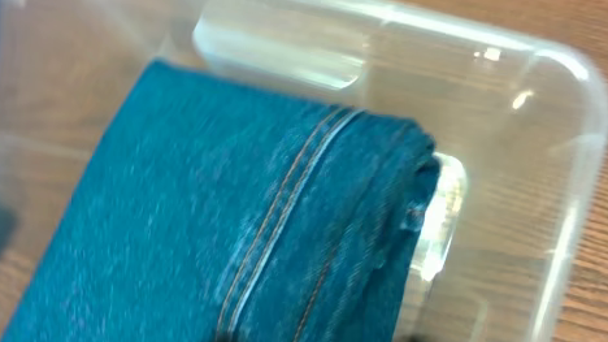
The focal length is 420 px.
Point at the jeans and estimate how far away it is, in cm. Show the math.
Pixel: (233, 207)
Edges: (50, 246), (395, 321)
Apparent size = √((395 - 50)² + (321 - 246)²) = 353 px
Physical size ≈ 18.5 cm
Depth = focal length × physical size / apparent size = 420 × 18.5 / 353 = 22.0 cm
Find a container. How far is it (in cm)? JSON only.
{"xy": [313, 40], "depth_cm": 19.2}
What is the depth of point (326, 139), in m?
0.196
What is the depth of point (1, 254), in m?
0.314
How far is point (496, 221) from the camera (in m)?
0.276
